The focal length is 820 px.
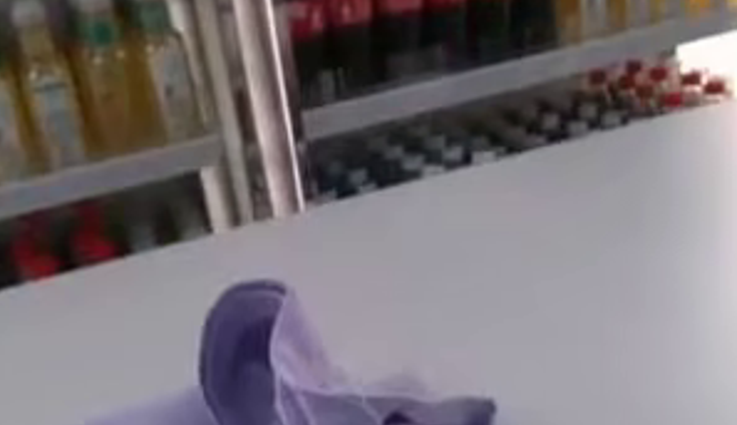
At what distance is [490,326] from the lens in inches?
15.46

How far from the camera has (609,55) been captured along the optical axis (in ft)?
4.095

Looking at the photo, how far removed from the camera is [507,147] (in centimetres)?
136.0

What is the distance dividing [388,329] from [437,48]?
0.825 m

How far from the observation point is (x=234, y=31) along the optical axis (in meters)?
0.934

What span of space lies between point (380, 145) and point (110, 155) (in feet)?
1.567

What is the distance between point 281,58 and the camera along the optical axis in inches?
37.32

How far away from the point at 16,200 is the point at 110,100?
0.169 m

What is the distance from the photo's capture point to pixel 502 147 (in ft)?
4.246

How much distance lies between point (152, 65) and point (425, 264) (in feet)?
2.146

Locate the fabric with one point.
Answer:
(321, 386)

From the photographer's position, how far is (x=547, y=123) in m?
1.392

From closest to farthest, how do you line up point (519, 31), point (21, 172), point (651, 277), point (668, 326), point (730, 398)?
point (730, 398) → point (668, 326) → point (651, 277) → point (21, 172) → point (519, 31)

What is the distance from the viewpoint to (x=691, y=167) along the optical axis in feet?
1.811

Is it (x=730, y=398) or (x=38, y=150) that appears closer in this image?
(x=730, y=398)

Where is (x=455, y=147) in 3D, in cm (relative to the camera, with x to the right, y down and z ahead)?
(12.8, -9.6, 128.0)

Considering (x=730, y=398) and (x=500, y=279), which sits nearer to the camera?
(x=730, y=398)

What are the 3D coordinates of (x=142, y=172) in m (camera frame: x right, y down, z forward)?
(-0.285, -0.049, 1.009)
